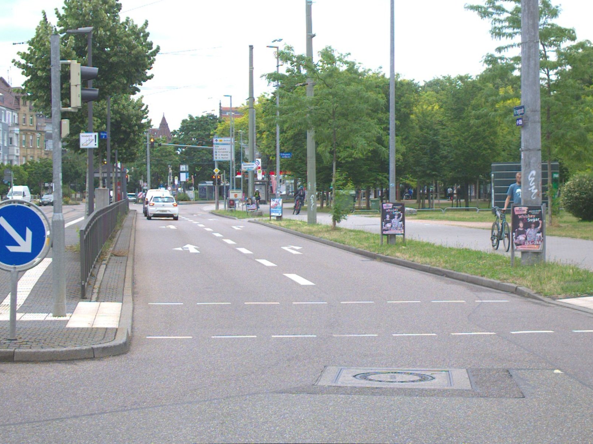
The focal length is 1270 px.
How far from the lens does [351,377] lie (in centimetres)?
1081

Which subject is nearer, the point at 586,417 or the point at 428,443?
the point at 428,443

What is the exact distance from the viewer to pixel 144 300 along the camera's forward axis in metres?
17.9

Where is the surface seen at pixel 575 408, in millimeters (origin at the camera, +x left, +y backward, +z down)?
(-2044, -9329, 1360)

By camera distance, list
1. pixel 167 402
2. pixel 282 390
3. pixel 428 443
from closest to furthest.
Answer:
pixel 428 443, pixel 167 402, pixel 282 390

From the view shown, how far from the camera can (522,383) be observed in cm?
1057

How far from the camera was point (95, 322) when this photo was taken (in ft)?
49.2

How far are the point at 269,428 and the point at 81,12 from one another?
72.4 ft

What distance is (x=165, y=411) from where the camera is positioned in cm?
905

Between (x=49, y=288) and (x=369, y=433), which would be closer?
(x=369, y=433)

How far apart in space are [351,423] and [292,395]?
130 centimetres

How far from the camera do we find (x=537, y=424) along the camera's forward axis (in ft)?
28.8

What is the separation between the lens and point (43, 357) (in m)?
11.7

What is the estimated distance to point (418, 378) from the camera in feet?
35.8

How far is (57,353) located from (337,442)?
4314 millimetres

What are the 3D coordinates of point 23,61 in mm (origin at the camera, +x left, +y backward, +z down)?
(6137, -28481, -3587)

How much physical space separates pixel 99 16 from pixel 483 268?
35.1 feet

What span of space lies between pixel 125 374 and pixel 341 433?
2.98m

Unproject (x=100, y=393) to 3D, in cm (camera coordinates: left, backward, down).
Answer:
(152, -982, 132)

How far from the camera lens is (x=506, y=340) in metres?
13.7

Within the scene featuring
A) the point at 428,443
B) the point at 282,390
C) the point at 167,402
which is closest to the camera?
the point at 428,443

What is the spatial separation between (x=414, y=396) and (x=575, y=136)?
35.6 meters

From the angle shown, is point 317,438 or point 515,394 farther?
point 515,394
